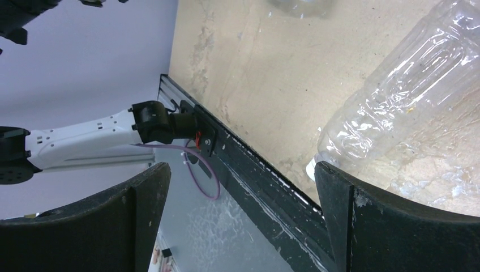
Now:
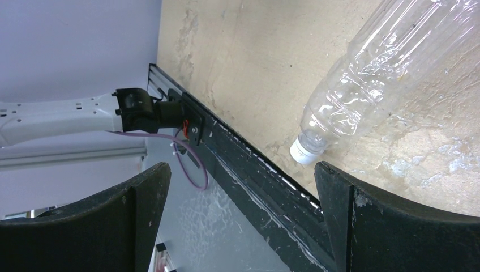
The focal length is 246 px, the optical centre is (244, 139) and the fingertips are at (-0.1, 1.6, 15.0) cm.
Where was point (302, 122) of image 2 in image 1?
[320, 145]
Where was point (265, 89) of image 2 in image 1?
[280, 109]
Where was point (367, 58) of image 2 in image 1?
[383, 97]
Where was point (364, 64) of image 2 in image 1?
[379, 101]
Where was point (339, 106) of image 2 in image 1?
[353, 132]
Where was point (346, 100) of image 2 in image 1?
[360, 127]
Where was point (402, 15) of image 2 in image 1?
[415, 62]
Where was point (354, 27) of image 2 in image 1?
[367, 61]
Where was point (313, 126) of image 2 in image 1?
[330, 149]
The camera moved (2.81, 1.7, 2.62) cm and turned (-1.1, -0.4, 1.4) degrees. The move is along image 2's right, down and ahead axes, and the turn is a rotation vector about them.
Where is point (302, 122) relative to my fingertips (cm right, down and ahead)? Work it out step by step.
Match in image 1: (320, 145)
Lens distortion: small
Without the rotation = (320, 145) rotated by (1.1, 0.4, -1.4) degrees = (322, 138)
Parallax in x = 322 - 302 = 20 px
Pixels from centre = 322 - 244 = 78 px
Depth = (focal length * move right - pixels from centre * move ahead) / parallax = (246 * 2.81 - 78 * 2.62) / 20 = (691.26 - 204.36) / 20 = 486.9 / 20 = 24.3 cm
Right of the camera = (x - centre x) * depth / focal length = (302 - 244) * 24.3 / 246 = 5.7 cm
Down from the camera = (y - centre y) * depth / focal length = (122 - 139) * 24.3 / 246 = -1.7 cm
Offset = (right, down, depth) - fingertips = (5.7, -1.7, 24.3) - (-0.1, 1.6, 15.0) = (5.8, -3.3, 9.3) cm
Is that point where the fingertips would close? no
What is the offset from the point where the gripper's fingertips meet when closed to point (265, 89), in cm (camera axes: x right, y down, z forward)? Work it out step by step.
Match in image 1: (280, 109)
Lens distortion: small
Without the rotation = (280, 109) rotated by (1.1, 0.4, -1.4) degrees = (281, 103)
Parallax in x = 281 - 265 = 16 px
Pixels from centre = 281 - 244 = 37 px
Depth = (focal length * move right - pixels from centre * move ahead) / parallax = (246 * 2.81 - 37 * 2.62) / 16 = (691.26 - 96.94) / 16 = 594.32 / 16 = 37.1 cm
Right of the camera = (x - centre x) * depth / focal length = (265 - 244) * 37.1 / 246 = 3.2 cm
Down from the camera = (y - centre y) * depth / focal length = (89 - 139) * 37.1 / 246 = -7.5 cm
Offset = (right, down, depth) - fingertips = (3.2, -7.5, 37.1) - (-0.1, 1.6, 15.0) = (3.3, -9.1, 22.1) cm
Is that point where the fingertips would close? no
